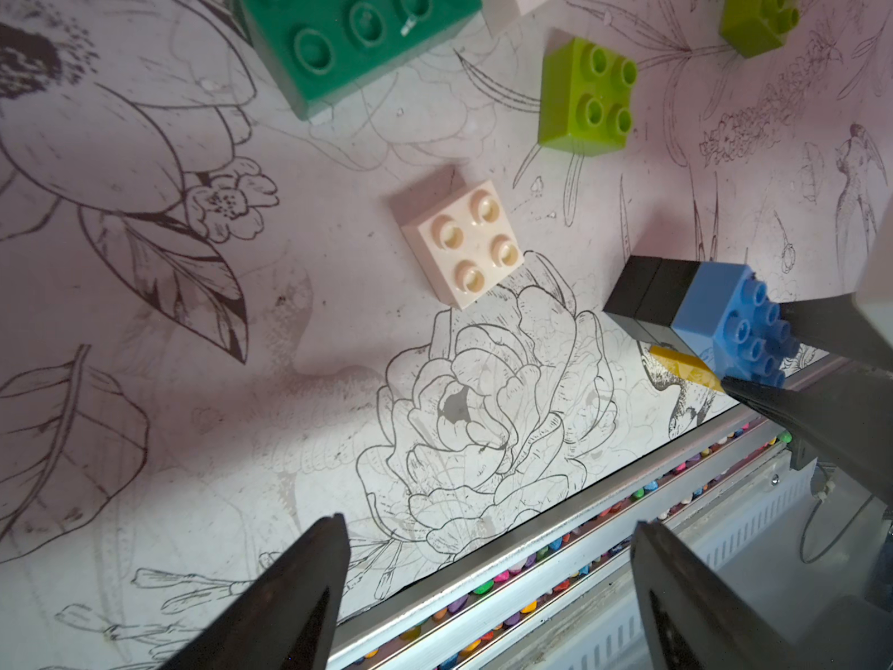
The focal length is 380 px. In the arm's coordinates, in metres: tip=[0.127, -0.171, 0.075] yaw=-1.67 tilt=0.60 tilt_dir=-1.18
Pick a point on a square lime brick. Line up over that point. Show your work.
Square lime brick: pixel (589, 96)
Going straight down, the gripper lands at: (407, 431)
Gap right in the image ≈ 0.067 m
Gap up in the image ≈ 0.120 m
Image right, in the arm's axes = (cos(yaw), sin(yaw)) = (cos(-1.67), sin(-1.67)) = (-0.099, -0.995)
Image up, in the arm's axes = (-sin(yaw), cos(yaw)) = (0.995, -0.099)
Move = gap right × image right + gap up × image up = 0.067 × (-0.099, -0.995) + 0.120 × (0.995, -0.099) = (0.113, -0.079) m
Target = tip + move = (0.127, -0.171) + (0.113, -0.079) = (0.240, -0.250) m
Distance to move = √(0.113² + (-0.079)²) = 0.138 m
Already lined up (within 0.02 m)? 0.138 ≥ 0.02, so no
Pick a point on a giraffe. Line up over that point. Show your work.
Giraffe: pixel (712, 301)
Going straight down, the gripper lands at: (407, 431)
Gap right in the image ≈ 0.113 m
Gap up in the image ≈ 0.048 m
Image right, in the arm's axes = (cos(yaw), sin(yaw)) = (cos(-1.67), sin(-1.67)) = (-0.099, -0.995)
Image up, in the arm's axes = (-sin(yaw), cos(yaw)) = (0.995, -0.099)
Move = gap right × image right + gap up × image up = 0.113 × (-0.099, -0.995) + 0.048 × (0.995, -0.099) = (0.037, -0.117) m
Target = tip + move = (0.127, -0.171) + (0.037, -0.117) = (0.164, -0.288) m
Distance to move = √(0.037² + (-0.117)²) = 0.123 m
Already lined up (within 0.02 m)? 0.123 ≥ 0.02, so no
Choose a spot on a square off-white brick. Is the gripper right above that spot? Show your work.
Square off-white brick: pixel (461, 243)
Going straight down, the gripper lands at: (407, 431)
Gap right in the image ≈ 0.014 m
Gap up in the image ≈ 0.070 m
Image right, in the arm's axes = (cos(yaw), sin(yaw)) = (cos(-1.67), sin(-1.67)) = (-0.099, -0.995)
Image up, in the arm's axes = (-sin(yaw), cos(yaw)) = (0.995, -0.099)
Move = gap right × image right + gap up × image up = 0.014 × (-0.099, -0.995) + 0.070 × (0.995, -0.099) = (0.068, -0.021) m
Target = tip + move = (0.127, -0.171) + (0.068, -0.021) = (0.195, -0.192) m
Distance to move = √(0.068² + (-0.021)²) = 0.071 m
Lined up (within 0.02 m)? 0.071 ≥ 0.02, so no
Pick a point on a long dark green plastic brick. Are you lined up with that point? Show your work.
Long dark green plastic brick: pixel (345, 52)
Going straight down, the gripper lands at: (407, 431)
Gap right in the image ≈ -0.019 m
Gap up in the image ≈ 0.117 m
Image right, in the arm's axes = (cos(yaw), sin(yaw)) = (cos(-1.67), sin(-1.67)) = (-0.099, -0.995)
Image up, in the arm's axes = (-sin(yaw), cos(yaw)) = (0.995, -0.099)
Move = gap right × image right + gap up × image up = -0.019 × (-0.099, -0.995) + 0.117 × (0.995, -0.099) = (0.118, 0.007) m
Target = tip + move = (0.127, -0.171) + (0.118, 0.007) = (0.245, -0.164) m
Distance to move = √(0.118² + 0.007²) = 0.118 m
Lined up (within 0.02 m)? 0.118 ≥ 0.02, so no
